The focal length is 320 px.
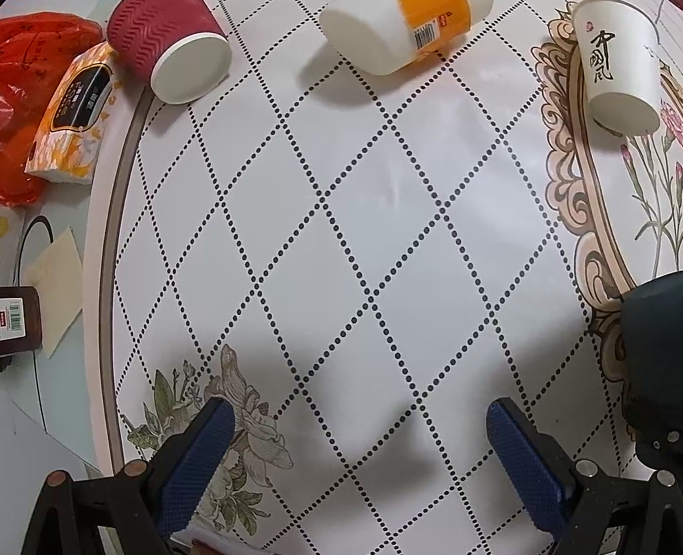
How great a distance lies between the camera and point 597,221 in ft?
0.587

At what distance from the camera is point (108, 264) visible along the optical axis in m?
0.253

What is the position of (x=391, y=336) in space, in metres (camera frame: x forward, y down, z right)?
(0.203, 0.037, 0.032)

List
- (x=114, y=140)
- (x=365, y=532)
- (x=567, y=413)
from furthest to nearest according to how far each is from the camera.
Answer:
(x=114, y=140)
(x=365, y=532)
(x=567, y=413)

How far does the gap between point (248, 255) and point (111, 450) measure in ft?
0.894

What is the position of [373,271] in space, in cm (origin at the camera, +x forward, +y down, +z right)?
(20.8, -0.4, 2.0)

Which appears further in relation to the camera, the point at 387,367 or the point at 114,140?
the point at 114,140

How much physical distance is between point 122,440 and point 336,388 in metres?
0.244

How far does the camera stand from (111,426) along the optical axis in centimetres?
24.8

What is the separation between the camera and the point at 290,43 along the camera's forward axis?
0.747 feet

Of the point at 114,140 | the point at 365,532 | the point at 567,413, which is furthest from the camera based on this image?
the point at 114,140

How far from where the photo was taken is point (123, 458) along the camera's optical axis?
0.244m

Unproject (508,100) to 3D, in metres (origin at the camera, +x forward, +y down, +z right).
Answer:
(0.195, -0.138, 0.123)

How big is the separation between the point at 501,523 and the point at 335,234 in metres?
0.258

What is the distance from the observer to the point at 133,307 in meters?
0.244

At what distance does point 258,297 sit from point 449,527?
231 millimetres

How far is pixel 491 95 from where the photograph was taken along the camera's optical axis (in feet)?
0.648

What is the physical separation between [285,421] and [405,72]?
10.82 inches

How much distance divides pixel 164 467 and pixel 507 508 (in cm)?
24.4

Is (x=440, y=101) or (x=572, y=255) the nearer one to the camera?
(x=572, y=255)

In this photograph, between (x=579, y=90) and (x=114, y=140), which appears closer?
(x=579, y=90)

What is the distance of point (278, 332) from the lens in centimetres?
21.7

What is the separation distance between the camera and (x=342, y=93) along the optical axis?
0.217 meters
